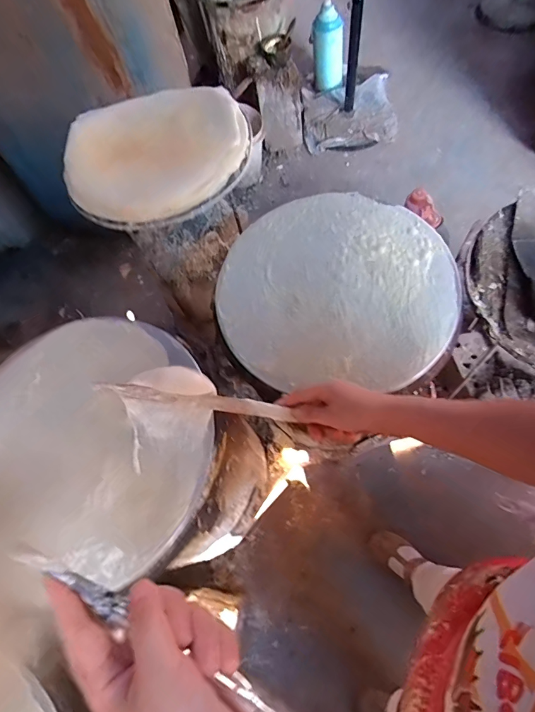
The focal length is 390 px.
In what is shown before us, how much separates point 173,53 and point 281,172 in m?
0.752

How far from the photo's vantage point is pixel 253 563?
1193 millimetres

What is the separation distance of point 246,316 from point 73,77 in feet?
4.118

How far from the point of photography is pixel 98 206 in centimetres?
74.1

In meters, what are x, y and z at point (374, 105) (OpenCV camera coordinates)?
(0.613, -1.429, 2.181)

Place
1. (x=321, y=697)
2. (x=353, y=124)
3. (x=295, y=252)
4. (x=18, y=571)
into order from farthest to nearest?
(x=353, y=124) → (x=321, y=697) → (x=295, y=252) → (x=18, y=571)

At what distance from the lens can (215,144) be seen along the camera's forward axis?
28.76 inches

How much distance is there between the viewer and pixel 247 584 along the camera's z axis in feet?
3.836

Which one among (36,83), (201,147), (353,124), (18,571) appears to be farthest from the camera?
(353,124)

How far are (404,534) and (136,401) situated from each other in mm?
1094

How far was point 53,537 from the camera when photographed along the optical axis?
0.475 meters

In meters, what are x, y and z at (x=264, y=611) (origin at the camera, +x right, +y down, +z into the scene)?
(-0.006, 0.744, 1.140)

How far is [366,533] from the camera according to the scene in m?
1.251

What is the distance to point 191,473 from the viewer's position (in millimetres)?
492

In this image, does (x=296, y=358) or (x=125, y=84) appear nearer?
(x=296, y=358)

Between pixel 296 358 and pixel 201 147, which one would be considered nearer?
pixel 296 358

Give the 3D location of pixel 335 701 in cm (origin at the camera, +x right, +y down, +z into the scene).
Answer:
(18.0, 91.1, 103.0)

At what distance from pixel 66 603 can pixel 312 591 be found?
110.9 centimetres

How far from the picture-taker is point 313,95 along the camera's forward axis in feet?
7.357

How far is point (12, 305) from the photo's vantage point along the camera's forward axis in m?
1.771

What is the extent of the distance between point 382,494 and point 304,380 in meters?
0.909

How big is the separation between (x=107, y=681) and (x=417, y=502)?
3.972 ft

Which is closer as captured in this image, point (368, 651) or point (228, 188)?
point (228, 188)
